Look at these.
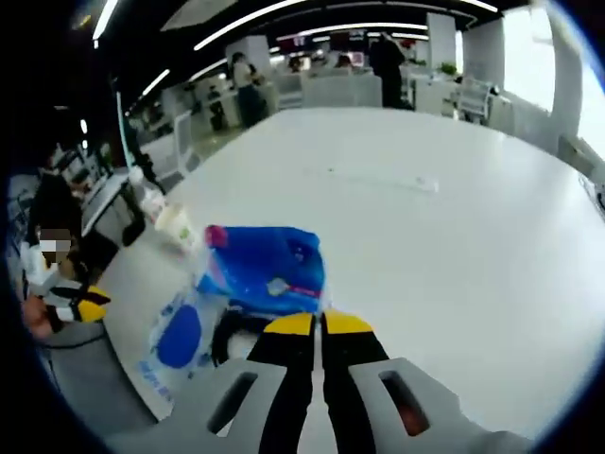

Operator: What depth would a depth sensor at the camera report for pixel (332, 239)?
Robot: Around 29.9 cm.
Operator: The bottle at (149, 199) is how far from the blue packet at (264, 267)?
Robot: Approximately 30.8 cm.
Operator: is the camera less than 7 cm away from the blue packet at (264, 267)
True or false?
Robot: false
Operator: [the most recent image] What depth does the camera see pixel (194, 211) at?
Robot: Pixel (194, 211) sits about 42.5 cm away.
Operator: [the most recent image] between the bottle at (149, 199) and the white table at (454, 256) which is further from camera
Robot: The bottle, I'd say.
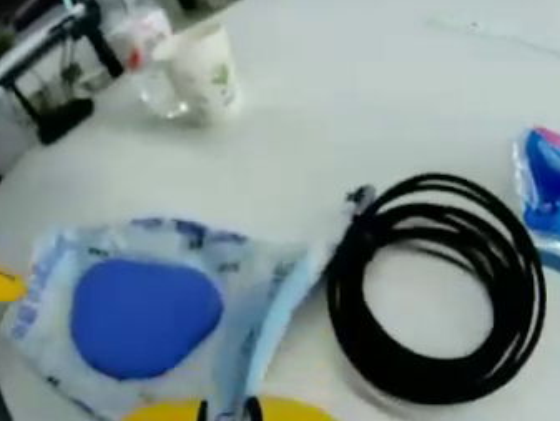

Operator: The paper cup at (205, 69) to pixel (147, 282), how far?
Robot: Straight line: 17.9 cm.
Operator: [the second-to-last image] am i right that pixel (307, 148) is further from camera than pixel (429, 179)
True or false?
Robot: true
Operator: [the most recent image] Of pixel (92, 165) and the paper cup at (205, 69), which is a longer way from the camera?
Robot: Pixel (92, 165) sits farther back.
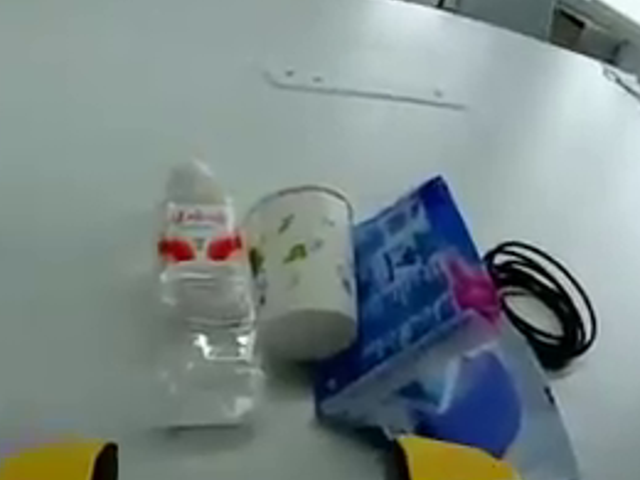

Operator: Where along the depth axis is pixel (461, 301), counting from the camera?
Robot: Approximately 23.7 cm.
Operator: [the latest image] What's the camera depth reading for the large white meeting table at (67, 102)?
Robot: About 42.8 cm.
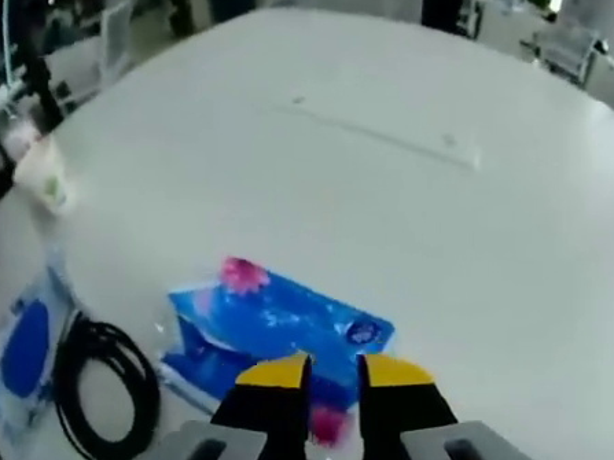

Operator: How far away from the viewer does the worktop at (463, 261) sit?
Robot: 20.5 cm from the camera.
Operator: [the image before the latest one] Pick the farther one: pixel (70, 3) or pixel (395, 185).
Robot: It would be pixel (70, 3).
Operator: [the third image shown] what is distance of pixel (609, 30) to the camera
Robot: I'd say 224.3 cm.
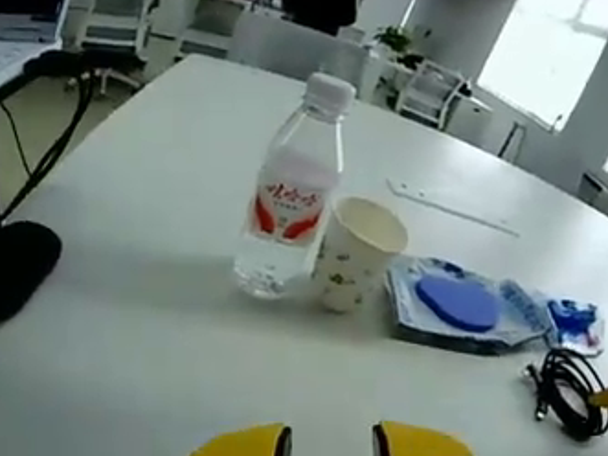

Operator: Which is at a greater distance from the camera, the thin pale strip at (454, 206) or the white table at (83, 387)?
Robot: the thin pale strip
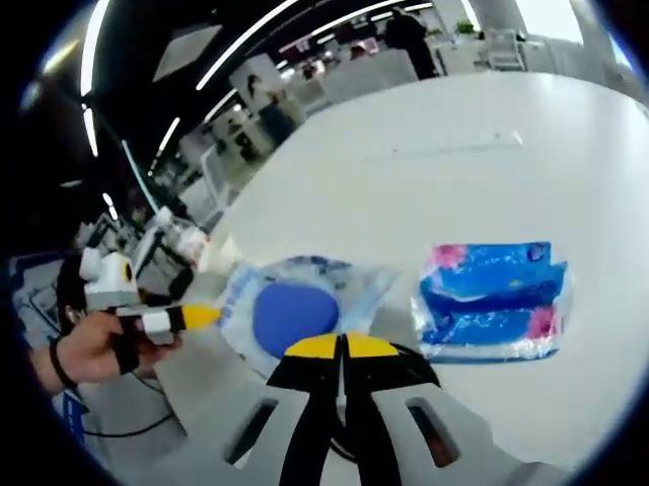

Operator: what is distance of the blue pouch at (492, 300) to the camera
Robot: Approximately 12.4 cm.
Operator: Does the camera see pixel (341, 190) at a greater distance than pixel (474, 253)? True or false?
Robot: true
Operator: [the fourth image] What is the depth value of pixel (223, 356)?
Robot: 16.4 cm or so.
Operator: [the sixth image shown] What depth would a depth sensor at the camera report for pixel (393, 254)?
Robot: Looks like 22.4 cm.
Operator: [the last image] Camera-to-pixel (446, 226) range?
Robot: I'd say 21.1 cm.
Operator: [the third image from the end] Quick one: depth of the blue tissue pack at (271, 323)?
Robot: Close to 17.1 cm.
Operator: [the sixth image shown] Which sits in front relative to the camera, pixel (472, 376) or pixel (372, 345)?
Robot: Pixel (372, 345) is in front.
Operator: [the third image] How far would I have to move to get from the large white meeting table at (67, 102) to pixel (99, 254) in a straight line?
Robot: I'd say 20.9 cm.
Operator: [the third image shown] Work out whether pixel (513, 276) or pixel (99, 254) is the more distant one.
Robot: Probably pixel (513, 276).
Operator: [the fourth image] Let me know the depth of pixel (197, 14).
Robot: 294.4 cm or so.
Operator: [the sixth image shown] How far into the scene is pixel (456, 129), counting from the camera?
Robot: Estimated at 31.6 cm.
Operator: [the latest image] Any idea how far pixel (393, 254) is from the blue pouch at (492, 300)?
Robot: Looks like 11.7 cm.
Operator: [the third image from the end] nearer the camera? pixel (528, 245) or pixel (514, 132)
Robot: Pixel (528, 245) sits closer.
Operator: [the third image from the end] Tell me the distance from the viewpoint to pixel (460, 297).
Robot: Approximately 18.8 cm.
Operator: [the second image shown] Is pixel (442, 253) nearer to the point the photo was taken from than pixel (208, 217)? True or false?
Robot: true
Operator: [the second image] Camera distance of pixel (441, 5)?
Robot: I'd estimate 41.9 cm.
